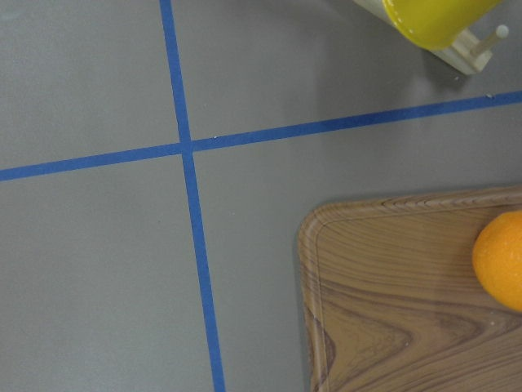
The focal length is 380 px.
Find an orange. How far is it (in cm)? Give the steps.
Pixel: (497, 249)
Edge pixels: (497, 217), (497, 300)
Size in pixels = 300 - 217 = 83 px
Physical size: about 6.1 cm
Distance = focal length * physical size / size in pixels = 380 * 6.1 / 83 = 27.9 cm
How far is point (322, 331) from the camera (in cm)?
31.8
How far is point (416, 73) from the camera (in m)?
0.327
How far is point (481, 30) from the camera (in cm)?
32.4
